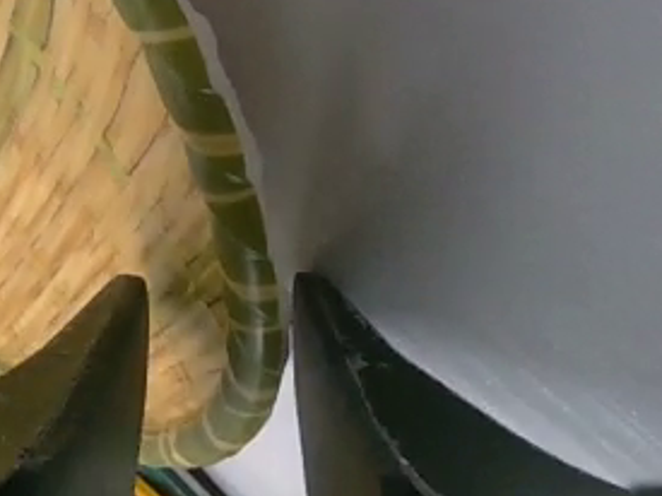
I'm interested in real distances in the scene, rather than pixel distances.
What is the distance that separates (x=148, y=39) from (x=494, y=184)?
42 millimetres

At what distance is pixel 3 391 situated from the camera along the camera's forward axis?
0.314 ft

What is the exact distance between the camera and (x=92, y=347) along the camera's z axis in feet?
0.358

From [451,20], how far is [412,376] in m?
0.038

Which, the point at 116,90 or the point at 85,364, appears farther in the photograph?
the point at 116,90

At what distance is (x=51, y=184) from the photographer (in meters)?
0.159

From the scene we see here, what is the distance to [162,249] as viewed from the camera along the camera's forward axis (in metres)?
0.142

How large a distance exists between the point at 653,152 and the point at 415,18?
2.7cm

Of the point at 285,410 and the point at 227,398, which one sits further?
the point at 285,410

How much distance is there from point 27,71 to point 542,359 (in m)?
0.086

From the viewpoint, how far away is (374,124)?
114 millimetres

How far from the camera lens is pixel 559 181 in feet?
0.335

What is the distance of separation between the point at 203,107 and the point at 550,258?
0.043 m

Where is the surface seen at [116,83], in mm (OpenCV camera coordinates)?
(-29, -22, 123)

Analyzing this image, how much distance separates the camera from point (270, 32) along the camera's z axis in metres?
0.114

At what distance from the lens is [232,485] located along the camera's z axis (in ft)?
0.728

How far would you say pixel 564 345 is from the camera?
0.119m

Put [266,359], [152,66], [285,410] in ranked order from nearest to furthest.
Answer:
[152,66]
[266,359]
[285,410]

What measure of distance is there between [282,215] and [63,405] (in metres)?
0.053

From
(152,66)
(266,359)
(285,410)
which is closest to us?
(152,66)

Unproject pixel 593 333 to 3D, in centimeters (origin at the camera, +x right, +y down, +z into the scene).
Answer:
(3.0, 1.0, 11.4)

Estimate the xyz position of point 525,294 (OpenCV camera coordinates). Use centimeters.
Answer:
(2.3, 0.5, 11.7)

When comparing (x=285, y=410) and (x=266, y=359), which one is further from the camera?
(x=285, y=410)
